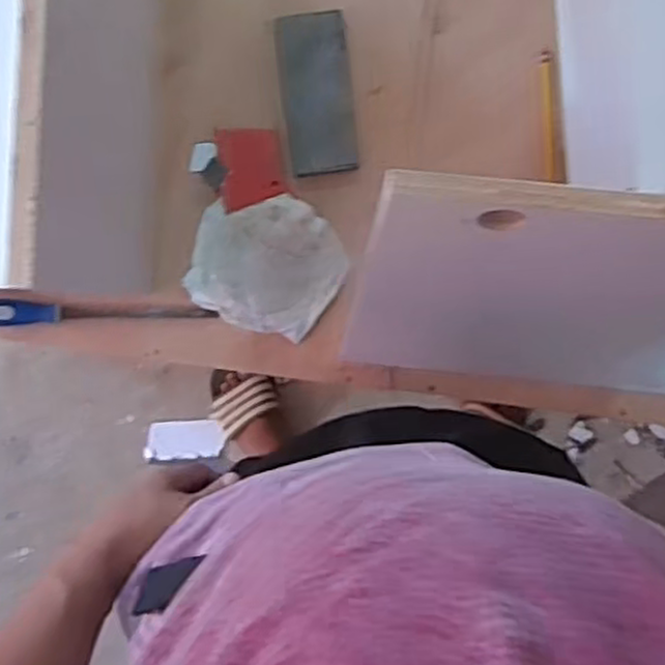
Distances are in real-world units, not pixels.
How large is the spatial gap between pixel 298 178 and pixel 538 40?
0.335 metres

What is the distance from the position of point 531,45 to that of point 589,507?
2.378ft

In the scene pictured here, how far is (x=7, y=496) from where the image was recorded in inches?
51.36

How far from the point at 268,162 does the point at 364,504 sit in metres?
0.657

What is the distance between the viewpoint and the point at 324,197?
95.1cm

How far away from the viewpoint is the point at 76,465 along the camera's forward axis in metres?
1.295

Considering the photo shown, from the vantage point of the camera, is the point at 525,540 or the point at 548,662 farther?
the point at 525,540

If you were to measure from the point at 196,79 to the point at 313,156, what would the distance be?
179 millimetres

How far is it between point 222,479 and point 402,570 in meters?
0.315

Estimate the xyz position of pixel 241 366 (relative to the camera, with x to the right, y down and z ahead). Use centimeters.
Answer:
(-12.0, 3.7, 96.8)

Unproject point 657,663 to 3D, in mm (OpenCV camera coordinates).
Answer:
(106, 108, 276)

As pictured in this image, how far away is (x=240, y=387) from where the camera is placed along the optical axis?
50.53 inches

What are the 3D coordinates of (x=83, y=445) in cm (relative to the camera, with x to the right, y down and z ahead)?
(-43.2, 18.7, 129.1)

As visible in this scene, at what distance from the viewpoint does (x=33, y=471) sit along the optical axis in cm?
129.9

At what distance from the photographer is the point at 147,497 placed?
0.582m

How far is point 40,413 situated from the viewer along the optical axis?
1.284 m

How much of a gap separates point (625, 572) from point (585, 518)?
1.35 inches

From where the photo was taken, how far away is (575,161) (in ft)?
2.962

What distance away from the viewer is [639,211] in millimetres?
537
